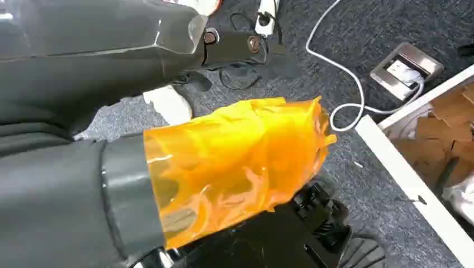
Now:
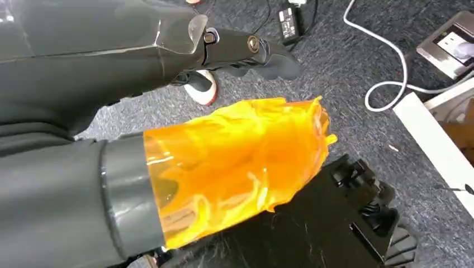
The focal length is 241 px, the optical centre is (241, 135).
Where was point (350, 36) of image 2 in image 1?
[313, 63]
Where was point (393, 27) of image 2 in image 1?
[349, 55]
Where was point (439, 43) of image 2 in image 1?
[388, 70]
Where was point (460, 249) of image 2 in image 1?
[423, 256]
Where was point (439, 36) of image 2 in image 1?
[387, 63]
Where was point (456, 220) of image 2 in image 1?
[417, 228]
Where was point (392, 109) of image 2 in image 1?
[354, 128]
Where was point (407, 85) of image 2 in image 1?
[365, 107]
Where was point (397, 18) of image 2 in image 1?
[352, 48]
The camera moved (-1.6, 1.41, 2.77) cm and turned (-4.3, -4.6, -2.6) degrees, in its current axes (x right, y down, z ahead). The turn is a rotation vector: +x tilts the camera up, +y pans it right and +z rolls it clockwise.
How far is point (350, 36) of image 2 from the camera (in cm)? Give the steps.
In image 1: (313, 63)
Lens distortion: small
Without the rotation = (313, 63) rotated by (4.3, 4.6, 2.6) degrees = (341, 44)
Shift in x = 341 - 350 = -9 px, too small to triangulate
Depth by eye ≈ 63.1 cm
